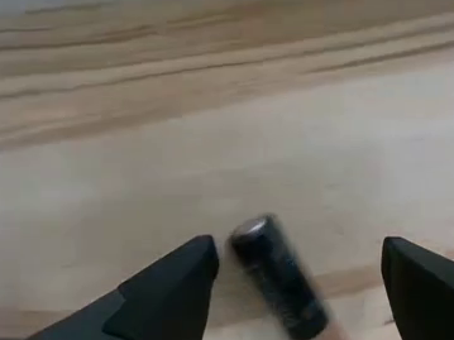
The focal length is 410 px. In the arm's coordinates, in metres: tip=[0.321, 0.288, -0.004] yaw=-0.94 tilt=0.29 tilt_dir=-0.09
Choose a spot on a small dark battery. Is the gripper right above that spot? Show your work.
Small dark battery: at (267, 257)
Where the gripper would land: (302, 256)
Gap right in the picture ≈ -0.009 m
Gap up in the picture ≈ 0.001 m
Picture right, in the arm's axes = (cos(yaw), sin(yaw)) = (cos(-0.94), sin(-0.94)) = (0.590, -0.808)
Picture up, in the arm's axes = (-sin(yaw), cos(yaw)) = (0.808, 0.590)
Move = gap right × picture right + gap up × picture up = -0.009 × (0.590, -0.808) + 0.001 × (0.808, 0.590) = (-0.005, 0.008) m
New position = tip + move = (0.321, 0.288) + (-0.005, 0.008) = (0.316, 0.296) m
Distance to move = √((-0.005)² + 0.008²) = 0.009 m
Lined up (within 0.02 m)? 0.009 < 0.02, so yes
